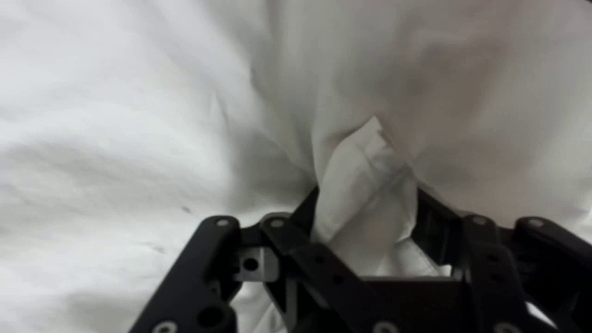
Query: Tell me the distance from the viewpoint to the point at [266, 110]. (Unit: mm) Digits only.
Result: 144
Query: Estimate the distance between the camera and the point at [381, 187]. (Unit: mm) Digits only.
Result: 137
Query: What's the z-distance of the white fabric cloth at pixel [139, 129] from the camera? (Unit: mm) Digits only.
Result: 137
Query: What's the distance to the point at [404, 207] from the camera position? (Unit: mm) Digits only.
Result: 143
